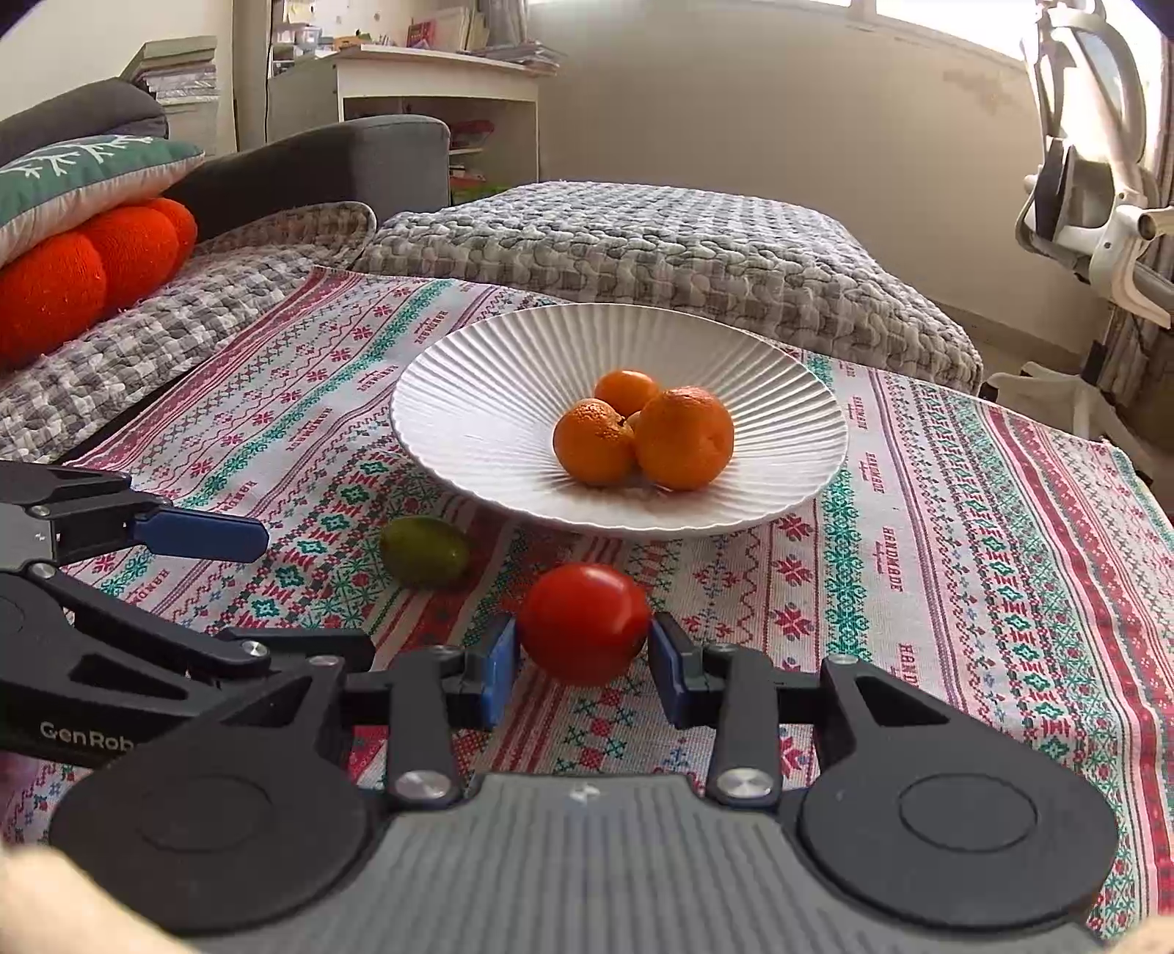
For a person facing the camera, which one is on their right, the mandarin @ column 682, row 432 or the green fruit @ column 425, row 551?
[A] the green fruit
[B] the mandarin
Answer: A
Suppose the picture is reflected across a vertical line. Would the mandarin @ column 682, row 432 then sit to the left or right of the green fruit @ column 425, row 551?
[A] right
[B] left
Answer: B
If the picture were mirrored top-to-bottom, would the red tomato @ column 585, row 617 then sit nearer the top edge than the mandarin @ column 682, row 432?
[A] yes
[B] no
Answer: A
